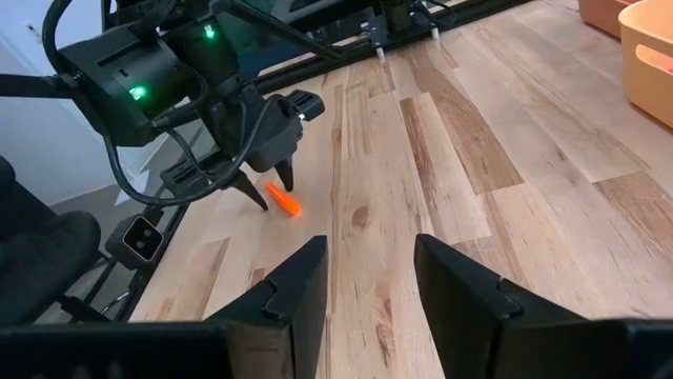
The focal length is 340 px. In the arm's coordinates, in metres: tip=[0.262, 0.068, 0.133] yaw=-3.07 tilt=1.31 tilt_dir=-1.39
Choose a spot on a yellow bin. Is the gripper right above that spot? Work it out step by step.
Yellow bin: at (646, 19)
Where the gripper would land: below the image
Offset right in the image ≈ 0.256 m
Offset up in the image ≈ 0.265 m
Image right, in the arm's axes = (cos(yaw), sin(yaw)) = (cos(-3.07), sin(-3.07)) = (-0.997, -0.072)
Image up, in the arm's axes = (-sin(yaw), cos(yaw)) = (0.072, -0.997)
Move = offset right × image right + offset up × image up = 0.256 × (-0.997, -0.072) + 0.265 × (0.072, -0.997) = (-0.236, -0.283) m
Target = tip + move = (0.262, 0.068) + (-0.236, -0.283) = (0.026, -0.215) m
Distance to move = √((-0.236)² + (-0.283)²) = 0.368 m
Lined up (within 0.02 m)? 0.368 ≥ 0.02, so no
